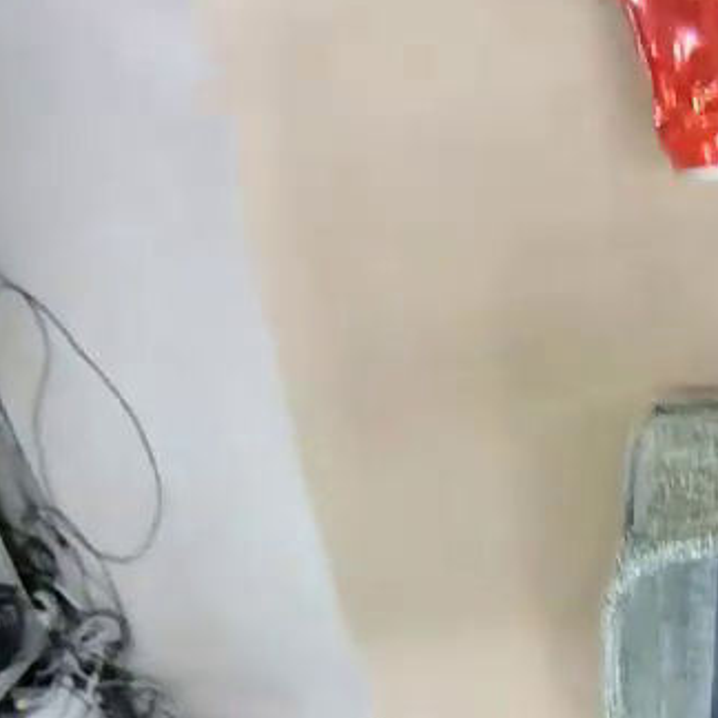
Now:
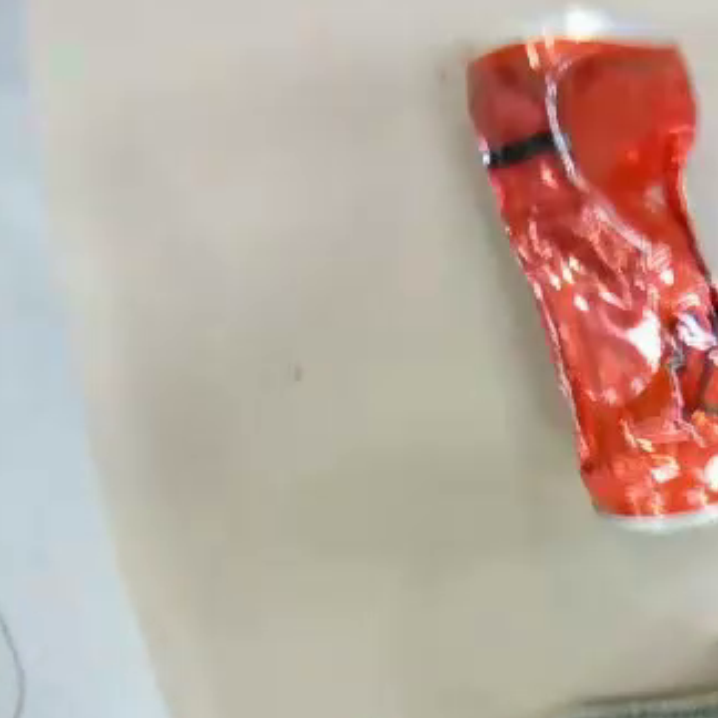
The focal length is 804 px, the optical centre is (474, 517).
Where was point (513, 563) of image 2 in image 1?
[606, 243]
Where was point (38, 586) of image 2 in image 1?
[179, 402]
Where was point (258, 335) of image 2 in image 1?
[382, 40]
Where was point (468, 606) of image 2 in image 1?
[565, 284]
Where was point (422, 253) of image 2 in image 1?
out of view
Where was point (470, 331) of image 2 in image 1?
[567, 32]
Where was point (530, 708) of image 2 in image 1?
[621, 392]
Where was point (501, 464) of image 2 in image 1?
[596, 149]
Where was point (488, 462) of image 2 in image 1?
[584, 146]
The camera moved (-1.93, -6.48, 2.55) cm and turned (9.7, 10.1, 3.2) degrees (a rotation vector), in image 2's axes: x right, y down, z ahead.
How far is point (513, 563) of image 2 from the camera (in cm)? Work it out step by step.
Same point in image 1: (606, 243)
Lens distortion: too large to triangulate
Depth by eye: about 25.8 cm
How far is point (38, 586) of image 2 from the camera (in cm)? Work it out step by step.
Same point in image 1: (179, 402)
Lens distortion: too large to triangulate
Depth by eye: about 125.0 cm
